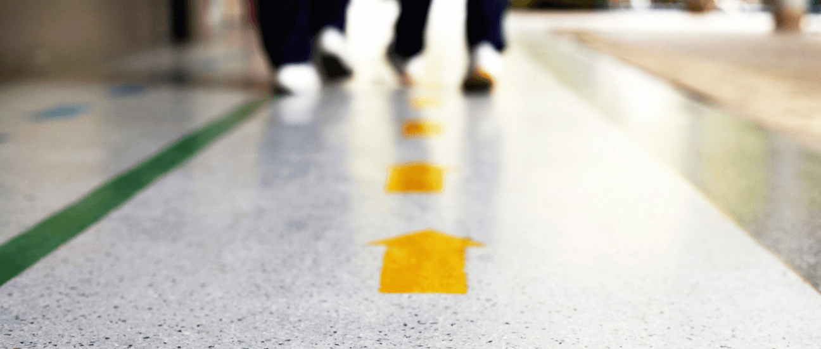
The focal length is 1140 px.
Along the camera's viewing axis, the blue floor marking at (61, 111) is 119.9in out.
